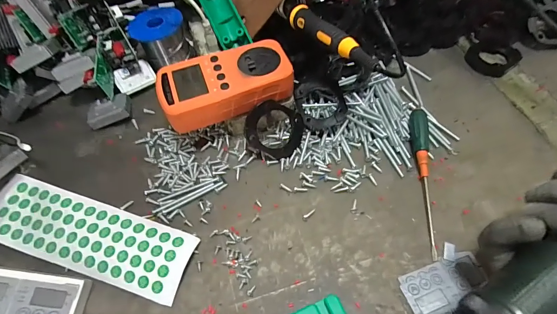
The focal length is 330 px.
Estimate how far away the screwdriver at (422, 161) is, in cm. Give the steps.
Edge pixels: (419, 108), (433, 260)
Physical size across the view ≈ 14.1 cm
Size in pixels = sqrt((433 - 419)^2 + (260 - 108)^2) = 153 px
Depth = focal length * physical size / size in pixels = 330 * 14.1 / 153 = 30.4 cm
